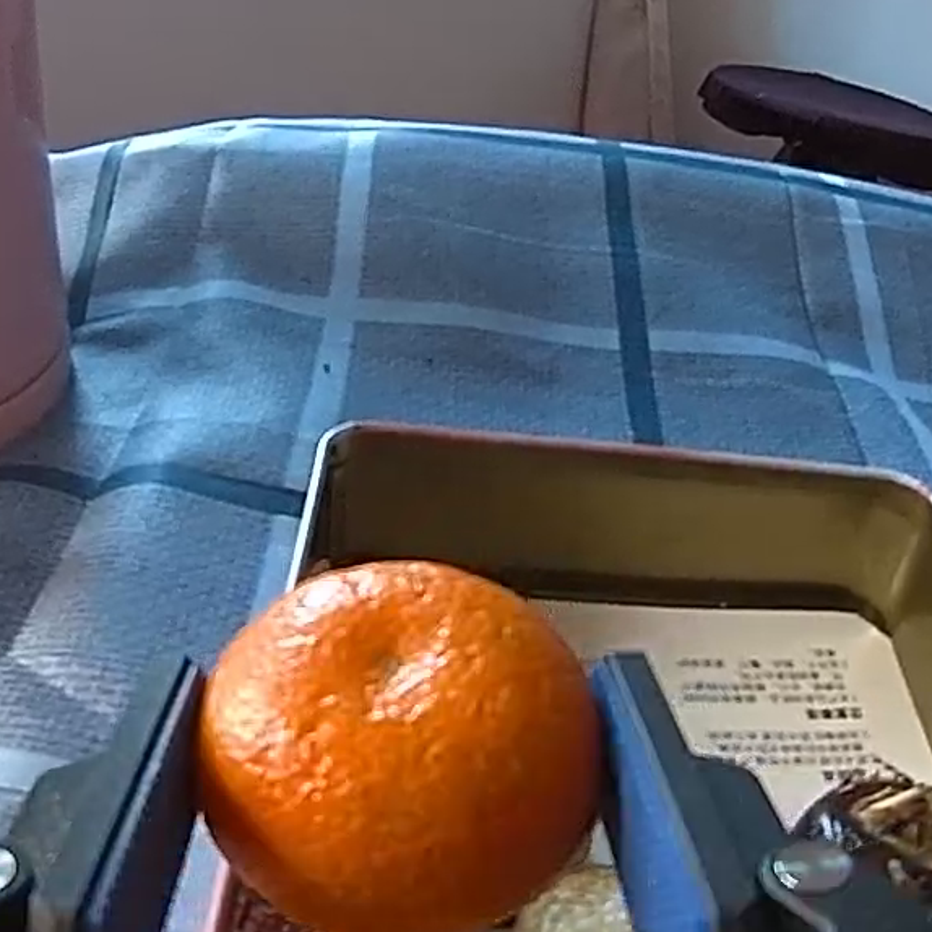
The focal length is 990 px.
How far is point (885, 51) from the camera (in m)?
2.129
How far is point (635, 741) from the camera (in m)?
0.099
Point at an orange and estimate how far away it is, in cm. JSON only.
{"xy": [401, 739], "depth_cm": 9.7}
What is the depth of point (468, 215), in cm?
36.9
